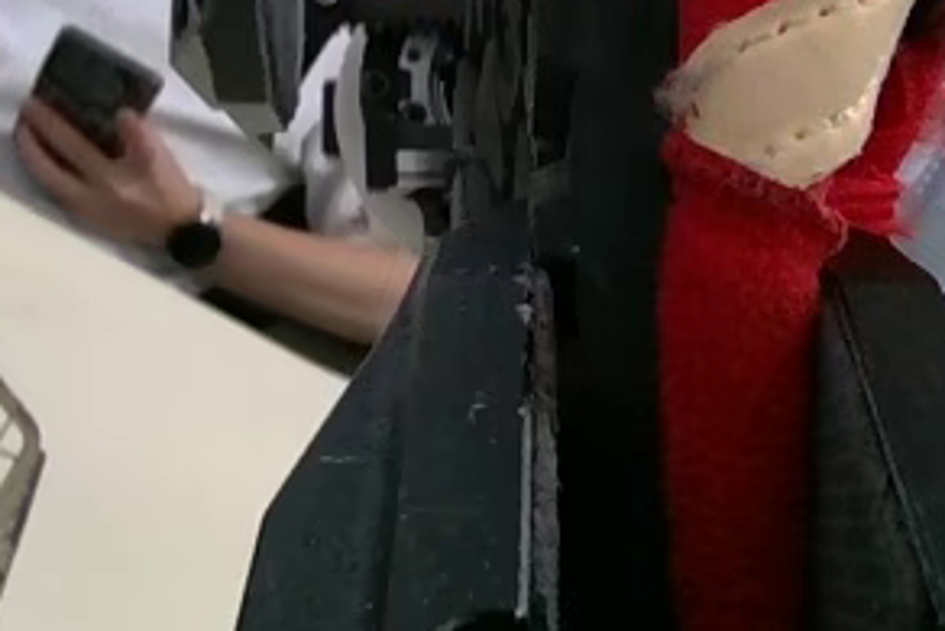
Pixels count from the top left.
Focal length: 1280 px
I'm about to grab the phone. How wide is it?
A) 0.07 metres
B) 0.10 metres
A)
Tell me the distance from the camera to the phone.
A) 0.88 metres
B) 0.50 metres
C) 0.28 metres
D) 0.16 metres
A)
